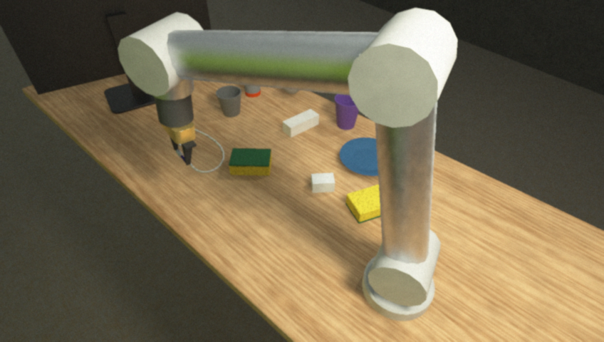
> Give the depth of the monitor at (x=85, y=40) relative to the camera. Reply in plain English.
It's roughly 1.119 m from the lens.
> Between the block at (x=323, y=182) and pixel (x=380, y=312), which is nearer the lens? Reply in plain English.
Should be pixel (x=380, y=312).
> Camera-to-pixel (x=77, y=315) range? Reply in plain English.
1.702 m or so.
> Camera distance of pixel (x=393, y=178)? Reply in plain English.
0.539 m or so.
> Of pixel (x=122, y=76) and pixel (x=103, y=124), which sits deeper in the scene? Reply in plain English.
Pixel (x=122, y=76) sits farther back.
